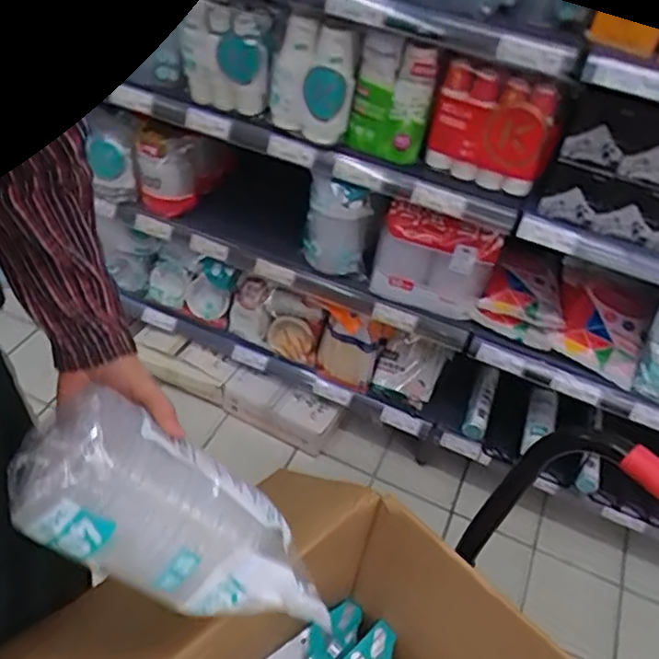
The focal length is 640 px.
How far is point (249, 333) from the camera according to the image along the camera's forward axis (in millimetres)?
1553

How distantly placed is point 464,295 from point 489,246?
0.372ft

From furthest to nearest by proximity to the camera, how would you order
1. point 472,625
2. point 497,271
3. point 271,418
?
point 271,418 > point 497,271 > point 472,625

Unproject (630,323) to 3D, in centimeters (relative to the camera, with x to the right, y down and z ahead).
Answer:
(55.2, -1.1, 117.4)

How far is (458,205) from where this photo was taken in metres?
1.076

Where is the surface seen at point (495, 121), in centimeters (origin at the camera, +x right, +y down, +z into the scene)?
(26.4, -33.1, 101.6)

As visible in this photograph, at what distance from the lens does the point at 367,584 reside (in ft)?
2.906

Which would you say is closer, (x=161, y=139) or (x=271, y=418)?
(x=161, y=139)

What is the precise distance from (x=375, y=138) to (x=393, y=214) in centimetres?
15.4

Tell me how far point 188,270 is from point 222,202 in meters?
0.182

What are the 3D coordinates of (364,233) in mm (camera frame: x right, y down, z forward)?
(70, -190, 1263)

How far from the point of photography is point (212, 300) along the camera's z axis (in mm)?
1571

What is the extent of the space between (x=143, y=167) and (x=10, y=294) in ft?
2.894

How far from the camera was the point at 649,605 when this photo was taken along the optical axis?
1.400m

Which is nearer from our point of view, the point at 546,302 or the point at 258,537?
the point at 258,537

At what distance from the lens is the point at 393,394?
147.0 cm

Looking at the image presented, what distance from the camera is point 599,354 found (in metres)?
1.169

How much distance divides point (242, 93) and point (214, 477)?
0.845m

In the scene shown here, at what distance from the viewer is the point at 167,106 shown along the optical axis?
1204 mm

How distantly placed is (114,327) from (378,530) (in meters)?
0.420

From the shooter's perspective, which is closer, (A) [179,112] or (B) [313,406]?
(A) [179,112]

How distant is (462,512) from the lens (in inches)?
60.09

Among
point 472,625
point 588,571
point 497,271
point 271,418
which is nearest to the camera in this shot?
point 472,625
